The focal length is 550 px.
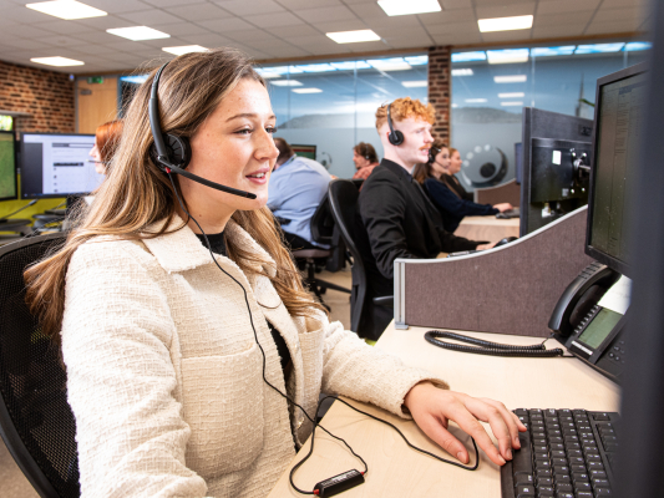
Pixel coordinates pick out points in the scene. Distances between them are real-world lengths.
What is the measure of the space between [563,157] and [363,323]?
97 cm

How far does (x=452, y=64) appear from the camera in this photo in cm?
749

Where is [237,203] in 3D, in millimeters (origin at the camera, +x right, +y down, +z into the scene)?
(-156, -75, 918)

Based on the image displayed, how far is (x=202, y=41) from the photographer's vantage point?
7.17m

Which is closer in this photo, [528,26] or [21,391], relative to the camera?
[21,391]

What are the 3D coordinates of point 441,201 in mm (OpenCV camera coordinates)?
(732, -320, 3697)

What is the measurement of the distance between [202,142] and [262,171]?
0.11m

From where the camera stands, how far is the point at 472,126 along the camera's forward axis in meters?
7.49

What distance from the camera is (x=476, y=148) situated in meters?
7.49

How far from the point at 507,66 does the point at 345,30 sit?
2300 millimetres

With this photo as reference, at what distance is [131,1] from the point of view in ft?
18.3

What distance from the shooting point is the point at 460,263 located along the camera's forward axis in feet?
4.21

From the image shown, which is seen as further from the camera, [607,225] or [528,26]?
[528,26]

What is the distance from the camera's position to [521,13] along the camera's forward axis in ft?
19.2

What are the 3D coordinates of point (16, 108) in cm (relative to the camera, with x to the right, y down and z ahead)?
(-509, -226, 900)

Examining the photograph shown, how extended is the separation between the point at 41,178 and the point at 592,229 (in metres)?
2.72

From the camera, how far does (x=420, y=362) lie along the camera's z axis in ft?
3.67

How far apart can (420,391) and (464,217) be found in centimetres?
303

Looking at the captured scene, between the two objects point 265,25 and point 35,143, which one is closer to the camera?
point 35,143

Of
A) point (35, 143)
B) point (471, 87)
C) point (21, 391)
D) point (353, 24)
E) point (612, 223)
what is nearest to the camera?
point (21, 391)

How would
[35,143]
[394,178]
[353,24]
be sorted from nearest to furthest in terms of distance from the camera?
[394,178]
[35,143]
[353,24]

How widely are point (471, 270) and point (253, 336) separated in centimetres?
62

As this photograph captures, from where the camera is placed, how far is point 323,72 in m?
8.35
